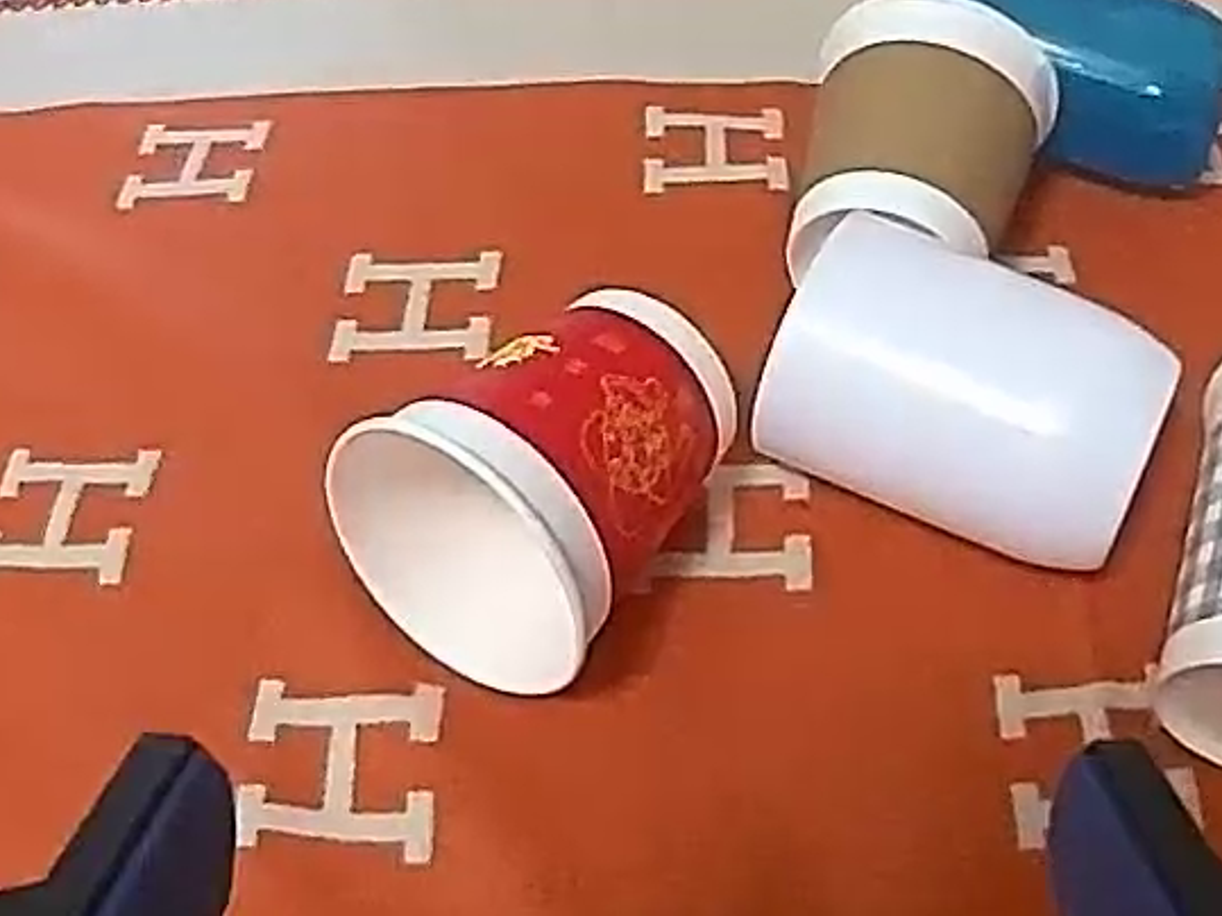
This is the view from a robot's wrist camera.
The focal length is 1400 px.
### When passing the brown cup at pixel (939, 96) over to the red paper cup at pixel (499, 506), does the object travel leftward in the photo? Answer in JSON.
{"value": "yes"}

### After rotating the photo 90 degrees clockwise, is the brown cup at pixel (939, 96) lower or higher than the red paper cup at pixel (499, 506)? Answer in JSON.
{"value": "lower"}

